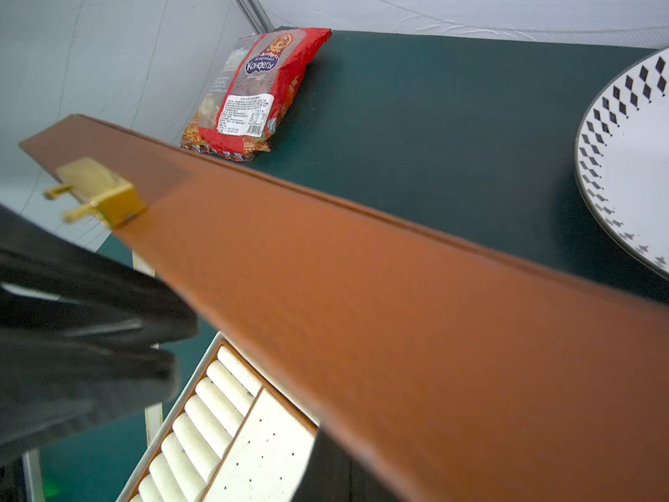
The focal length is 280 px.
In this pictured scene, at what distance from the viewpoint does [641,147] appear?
0.225 metres

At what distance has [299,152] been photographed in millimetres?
435

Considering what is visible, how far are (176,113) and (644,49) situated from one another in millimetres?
702

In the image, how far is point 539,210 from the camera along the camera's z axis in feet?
0.824

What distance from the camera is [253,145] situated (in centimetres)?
43.5

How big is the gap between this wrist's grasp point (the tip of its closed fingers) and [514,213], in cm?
24.7

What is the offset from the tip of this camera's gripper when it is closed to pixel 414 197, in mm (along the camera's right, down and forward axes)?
(87, -105, 218)

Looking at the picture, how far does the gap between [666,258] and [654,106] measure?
13.0cm

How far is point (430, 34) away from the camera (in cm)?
41.5

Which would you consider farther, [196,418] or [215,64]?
[215,64]

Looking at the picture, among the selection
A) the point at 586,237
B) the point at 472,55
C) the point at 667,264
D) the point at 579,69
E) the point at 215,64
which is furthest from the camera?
the point at 215,64

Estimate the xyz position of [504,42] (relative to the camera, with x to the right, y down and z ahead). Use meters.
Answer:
(0.223, -0.256, 0.355)

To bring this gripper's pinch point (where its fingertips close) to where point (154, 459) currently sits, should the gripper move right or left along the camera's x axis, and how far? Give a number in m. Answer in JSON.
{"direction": "left", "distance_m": 0.154}

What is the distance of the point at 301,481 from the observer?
62 mm

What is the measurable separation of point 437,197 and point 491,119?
4.39 inches

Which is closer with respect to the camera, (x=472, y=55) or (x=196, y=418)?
(x=196, y=418)

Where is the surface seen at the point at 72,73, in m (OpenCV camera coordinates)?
(-0.415, -0.262, 0.454)

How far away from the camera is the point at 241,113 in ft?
1.560

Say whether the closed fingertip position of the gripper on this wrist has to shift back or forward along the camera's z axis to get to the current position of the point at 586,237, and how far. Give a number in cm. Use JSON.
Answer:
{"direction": "forward", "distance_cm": 12.9}

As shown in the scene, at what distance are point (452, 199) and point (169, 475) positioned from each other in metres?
0.342

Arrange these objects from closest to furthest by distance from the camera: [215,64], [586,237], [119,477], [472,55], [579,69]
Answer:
[586,237] → [579,69] → [119,477] → [472,55] → [215,64]

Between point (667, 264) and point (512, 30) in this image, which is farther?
point (512, 30)

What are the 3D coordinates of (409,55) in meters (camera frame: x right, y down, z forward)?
(0.116, -0.282, 0.425)

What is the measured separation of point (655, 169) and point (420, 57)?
1.034 ft

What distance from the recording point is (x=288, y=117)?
1.610ft

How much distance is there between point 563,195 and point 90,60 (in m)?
0.683

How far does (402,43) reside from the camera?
443 millimetres
